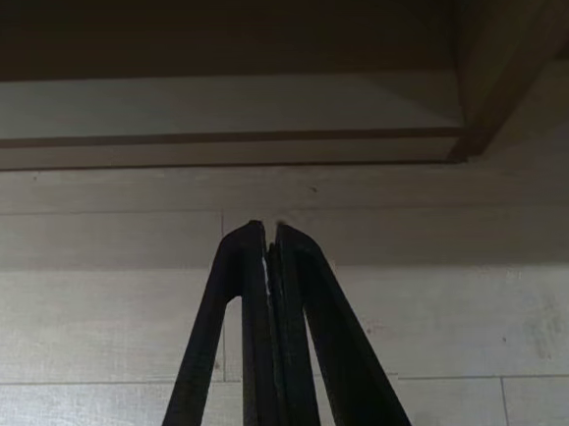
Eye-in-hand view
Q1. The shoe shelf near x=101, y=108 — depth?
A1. 684 millimetres or so.

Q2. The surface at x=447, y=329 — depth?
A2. 693 millimetres or so.

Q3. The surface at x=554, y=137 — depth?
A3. 792 millimetres or so.

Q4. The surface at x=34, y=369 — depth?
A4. 636 millimetres or so.

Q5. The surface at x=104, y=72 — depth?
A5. 700 millimetres or so.

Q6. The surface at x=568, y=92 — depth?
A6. 818 millimetres or so.

